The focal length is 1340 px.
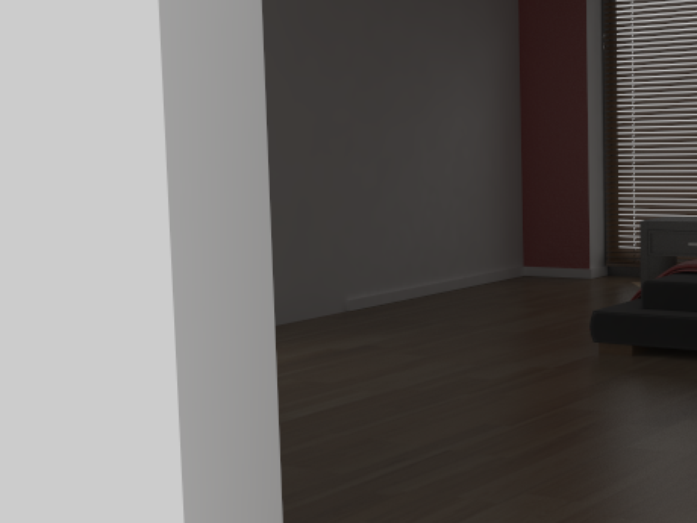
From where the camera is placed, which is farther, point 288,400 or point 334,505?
point 288,400

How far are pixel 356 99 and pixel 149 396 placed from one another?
570 centimetres

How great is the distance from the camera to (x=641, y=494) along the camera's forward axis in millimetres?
3539

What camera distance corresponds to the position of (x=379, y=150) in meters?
7.62

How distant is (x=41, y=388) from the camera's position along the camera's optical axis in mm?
1997

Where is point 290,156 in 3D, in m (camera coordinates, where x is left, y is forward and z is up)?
(0.30, 7.02, 0.54)

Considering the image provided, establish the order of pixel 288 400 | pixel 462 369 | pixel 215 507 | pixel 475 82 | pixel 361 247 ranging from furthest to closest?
pixel 475 82 > pixel 361 247 > pixel 462 369 > pixel 288 400 > pixel 215 507

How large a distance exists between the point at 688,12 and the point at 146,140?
697 cm

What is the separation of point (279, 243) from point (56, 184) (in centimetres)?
504

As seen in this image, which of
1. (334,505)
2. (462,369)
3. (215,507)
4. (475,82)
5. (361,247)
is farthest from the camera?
(475,82)

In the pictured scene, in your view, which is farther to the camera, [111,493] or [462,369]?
[462,369]

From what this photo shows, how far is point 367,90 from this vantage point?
296 inches

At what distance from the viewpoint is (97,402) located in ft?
6.31

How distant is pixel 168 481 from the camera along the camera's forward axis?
1850 mm

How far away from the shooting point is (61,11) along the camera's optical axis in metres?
1.89

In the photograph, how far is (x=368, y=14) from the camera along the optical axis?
7504 millimetres

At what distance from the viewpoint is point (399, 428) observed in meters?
4.46

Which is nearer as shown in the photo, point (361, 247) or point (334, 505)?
point (334, 505)

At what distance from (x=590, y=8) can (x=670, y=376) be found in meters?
3.90

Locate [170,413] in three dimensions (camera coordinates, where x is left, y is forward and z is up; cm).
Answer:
(24, 183, -21)

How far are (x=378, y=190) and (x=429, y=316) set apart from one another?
89cm

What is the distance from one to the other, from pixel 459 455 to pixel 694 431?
795 millimetres

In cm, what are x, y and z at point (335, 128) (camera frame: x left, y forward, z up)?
(7, 730, 72)
